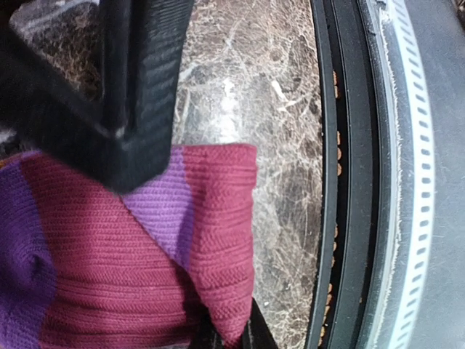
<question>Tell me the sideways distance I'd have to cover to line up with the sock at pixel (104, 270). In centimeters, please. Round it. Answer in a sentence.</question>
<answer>It's 4 centimetres to the left.</answer>
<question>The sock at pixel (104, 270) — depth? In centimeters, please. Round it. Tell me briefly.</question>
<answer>Roughly 7 centimetres.</answer>
